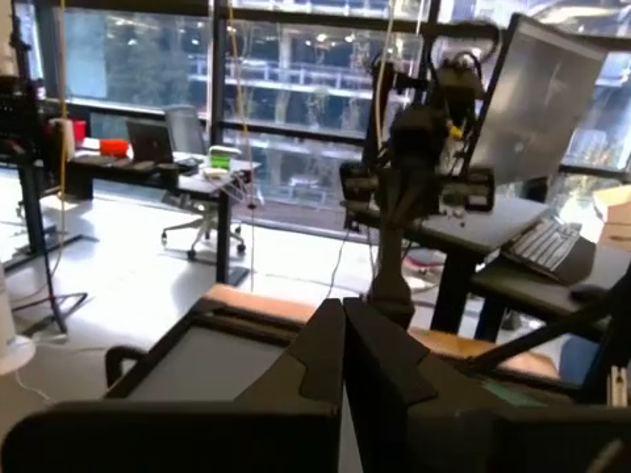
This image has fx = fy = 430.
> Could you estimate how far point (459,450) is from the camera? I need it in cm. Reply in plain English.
Point (459,450) is at a depth of 4.5 cm.
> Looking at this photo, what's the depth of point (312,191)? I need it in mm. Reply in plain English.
In this image, the depth of point (312,191) is roughly 3764 mm.
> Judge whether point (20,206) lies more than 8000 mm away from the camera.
no
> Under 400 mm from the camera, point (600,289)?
no
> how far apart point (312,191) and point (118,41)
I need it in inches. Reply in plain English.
The estimated distance from point (118,41) to point (312,191) is 85.0 in.
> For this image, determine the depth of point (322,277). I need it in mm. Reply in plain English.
From the viewpoint of this photo, point (322,277) is 3069 mm away.
